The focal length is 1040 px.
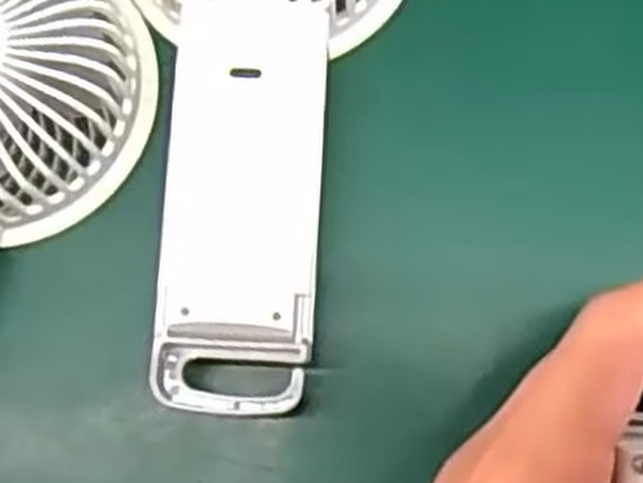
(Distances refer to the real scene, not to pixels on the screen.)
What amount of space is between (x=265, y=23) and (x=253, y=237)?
0.184 ft

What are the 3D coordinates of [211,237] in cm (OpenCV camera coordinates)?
(-2.8, -0.1, 26.8)

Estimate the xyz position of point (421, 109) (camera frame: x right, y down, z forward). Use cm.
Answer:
(3.1, -4.2, 32.4)

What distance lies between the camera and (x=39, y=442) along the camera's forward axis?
28.3 centimetres

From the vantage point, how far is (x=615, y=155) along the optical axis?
1.154 ft

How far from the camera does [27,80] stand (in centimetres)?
26.7

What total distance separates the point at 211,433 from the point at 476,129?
0.129 m

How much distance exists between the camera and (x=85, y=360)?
0.285 meters

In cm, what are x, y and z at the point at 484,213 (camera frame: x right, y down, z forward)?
(5.2, -0.9, 32.9)

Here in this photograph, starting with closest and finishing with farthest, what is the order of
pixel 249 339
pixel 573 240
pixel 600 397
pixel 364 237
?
1. pixel 600 397
2. pixel 249 339
3. pixel 364 237
4. pixel 573 240

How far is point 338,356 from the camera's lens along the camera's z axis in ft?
0.954

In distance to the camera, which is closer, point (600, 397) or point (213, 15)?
point (600, 397)

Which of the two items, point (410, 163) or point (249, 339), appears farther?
point (410, 163)

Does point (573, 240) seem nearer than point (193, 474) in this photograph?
No

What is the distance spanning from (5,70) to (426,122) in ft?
0.425

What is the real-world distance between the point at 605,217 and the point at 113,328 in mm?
167

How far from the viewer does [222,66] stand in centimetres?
27.1

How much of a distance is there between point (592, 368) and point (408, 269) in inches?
3.67

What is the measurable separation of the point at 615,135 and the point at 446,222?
0.248ft

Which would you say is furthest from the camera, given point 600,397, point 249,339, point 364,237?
point 364,237

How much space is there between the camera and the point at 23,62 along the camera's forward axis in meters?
0.265

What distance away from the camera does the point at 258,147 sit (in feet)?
0.882

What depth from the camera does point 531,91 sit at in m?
0.342
